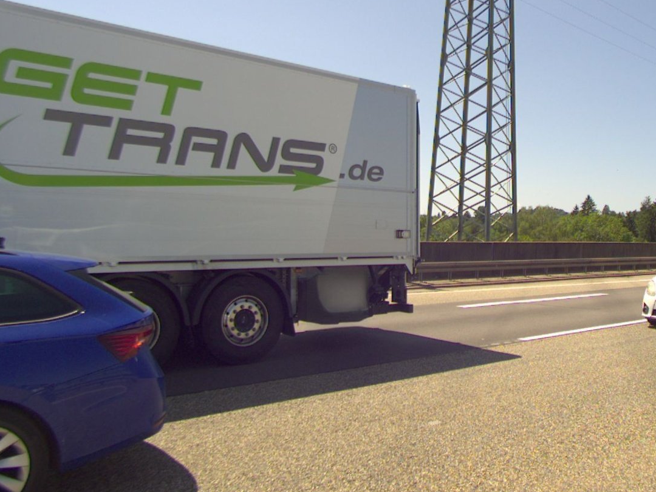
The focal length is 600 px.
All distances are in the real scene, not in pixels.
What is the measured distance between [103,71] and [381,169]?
12.0 ft

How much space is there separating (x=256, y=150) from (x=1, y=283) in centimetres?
425

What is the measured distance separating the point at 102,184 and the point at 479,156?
5519 centimetres

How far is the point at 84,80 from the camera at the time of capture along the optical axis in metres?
6.52

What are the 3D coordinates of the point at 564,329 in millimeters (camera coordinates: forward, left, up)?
(9711, -3974, -1360)

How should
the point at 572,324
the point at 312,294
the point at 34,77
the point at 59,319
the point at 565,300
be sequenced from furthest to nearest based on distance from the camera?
the point at 565,300
the point at 572,324
the point at 312,294
the point at 34,77
the point at 59,319

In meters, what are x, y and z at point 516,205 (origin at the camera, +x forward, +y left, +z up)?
(56.01, -18.16, 3.71)

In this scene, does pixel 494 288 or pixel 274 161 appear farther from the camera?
pixel 494 288

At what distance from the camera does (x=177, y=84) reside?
7.00 meters

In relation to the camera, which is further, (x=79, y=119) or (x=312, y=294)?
(x=312, y=294)

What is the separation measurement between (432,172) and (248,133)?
49417 mm

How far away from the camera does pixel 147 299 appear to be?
14.3 ft

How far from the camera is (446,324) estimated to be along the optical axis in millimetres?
10639

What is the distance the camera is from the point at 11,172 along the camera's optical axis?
619 centimetres

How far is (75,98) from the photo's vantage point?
6445mm

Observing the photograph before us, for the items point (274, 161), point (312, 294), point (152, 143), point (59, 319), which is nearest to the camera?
point (59, 319)

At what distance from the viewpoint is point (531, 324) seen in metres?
10.6

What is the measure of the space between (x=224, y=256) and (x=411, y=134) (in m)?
3.31

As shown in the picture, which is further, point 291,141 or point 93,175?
point 291,141

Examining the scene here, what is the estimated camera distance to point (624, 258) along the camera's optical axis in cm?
2539

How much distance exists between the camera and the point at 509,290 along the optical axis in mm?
17703

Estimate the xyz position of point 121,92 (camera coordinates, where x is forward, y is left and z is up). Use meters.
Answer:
(6.69, 2.12, 1.56)

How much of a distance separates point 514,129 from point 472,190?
27.3 feet
